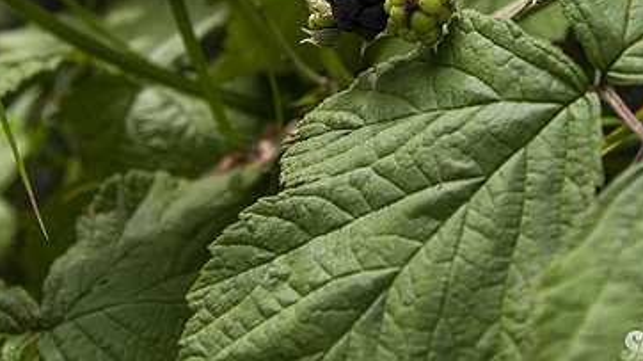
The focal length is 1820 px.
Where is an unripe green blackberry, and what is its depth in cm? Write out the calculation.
Position in the image: (418, 9)
Edge pixels: (388, 16), (453, 2)
Size in the image = √((453 − 388)² + (16 − 2)²) = 66 px
Actual size ≈ 1.2 cm
Distance from the camera = focal length × actual size ÷ size in the image = 1820 × 1.2 ÷ 66 = 33.1 cm
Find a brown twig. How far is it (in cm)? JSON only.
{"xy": [633, 121], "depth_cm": 31.8}
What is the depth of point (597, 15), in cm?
32.9
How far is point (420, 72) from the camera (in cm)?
33.6
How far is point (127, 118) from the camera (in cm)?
51.5
